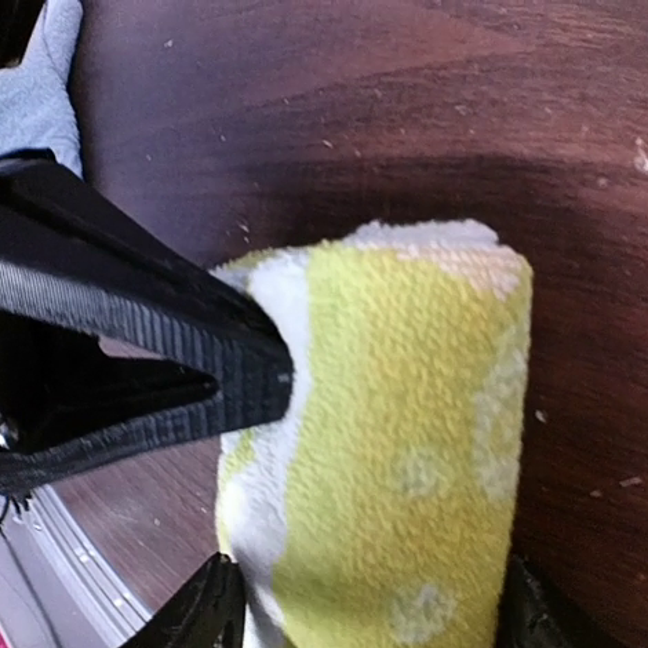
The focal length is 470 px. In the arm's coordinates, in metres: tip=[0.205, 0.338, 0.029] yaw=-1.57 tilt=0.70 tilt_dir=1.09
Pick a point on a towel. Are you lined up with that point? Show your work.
Towel: pixel (367, 506)
Going straight down, the gripper lands at: (367, 578)
Offset right in the picture ≈ 0.011 m
Offset up in the picture ≈ 0.028 m
Picture right, in the arm's axes = (cos(yaw), sin(yaw)) = (cos(-1.57), sin(-1.57)) = (0.001, -1.000)
Picture up, in the arm's axes = (-sin(yaw), cos(yaw)) = (1.000, 0.001)
Move = offset right * picture right + offset up * picture up = 0.011 * (0.001, -1.000) + 0.028 * (1.000, 0.001) = (0.028, -0.011) m
Target = tip + move = (0.205, 0.338) + (0.028, -0.011) = (0.233, 0.327) m
Distance to move = sqrt(0.028^2 + (-0.011)^2) = 0.030 m
Lined up (within 0.02 m)? 0.030 >= 0.02, so no
